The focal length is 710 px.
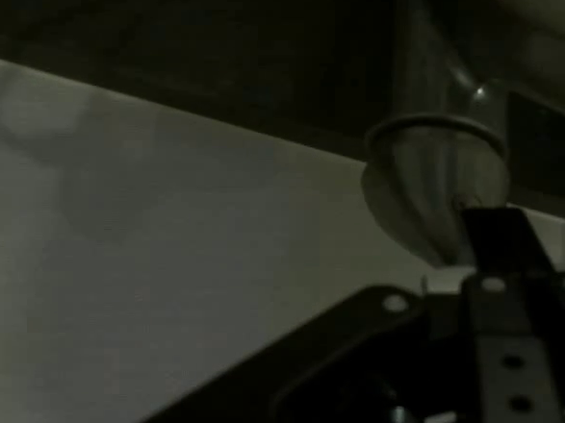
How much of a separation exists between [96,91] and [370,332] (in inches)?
10.05

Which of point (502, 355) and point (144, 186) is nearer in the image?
point (502, 355)

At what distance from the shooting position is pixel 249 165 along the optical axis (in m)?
0.345

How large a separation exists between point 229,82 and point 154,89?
0.114ft

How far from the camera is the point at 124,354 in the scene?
31.5 centimetres

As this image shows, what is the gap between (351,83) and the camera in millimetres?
350

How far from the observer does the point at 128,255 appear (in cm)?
32.4

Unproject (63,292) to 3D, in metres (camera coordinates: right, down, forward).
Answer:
(-0.092, 0.034, 0.314)

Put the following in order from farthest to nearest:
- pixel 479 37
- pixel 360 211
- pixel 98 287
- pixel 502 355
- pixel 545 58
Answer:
pixel 360 211 → pixel 98 287 → pixel 479 37 → pixel 545 58 → pixel 502 355

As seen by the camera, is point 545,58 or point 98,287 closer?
point 545,58

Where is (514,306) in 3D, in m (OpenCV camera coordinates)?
(0.040, 0.016, 0.119)

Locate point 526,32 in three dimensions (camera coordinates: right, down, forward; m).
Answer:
(0.063, -0.047, 0.175)

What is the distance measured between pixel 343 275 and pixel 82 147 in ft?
0.438

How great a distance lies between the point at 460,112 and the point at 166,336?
16.8 centimetres

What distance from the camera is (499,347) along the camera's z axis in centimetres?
9.9

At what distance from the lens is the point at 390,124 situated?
231 mm

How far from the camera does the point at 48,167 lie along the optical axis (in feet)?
1.061

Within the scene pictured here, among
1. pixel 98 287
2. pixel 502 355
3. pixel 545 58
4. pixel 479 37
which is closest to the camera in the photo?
pixel 502 355

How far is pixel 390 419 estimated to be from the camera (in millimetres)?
123

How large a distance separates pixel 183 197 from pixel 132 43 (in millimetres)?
75

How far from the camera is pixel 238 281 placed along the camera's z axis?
1.091 ft

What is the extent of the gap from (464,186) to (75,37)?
7.82 inches

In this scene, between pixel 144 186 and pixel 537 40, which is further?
pixel 144 186
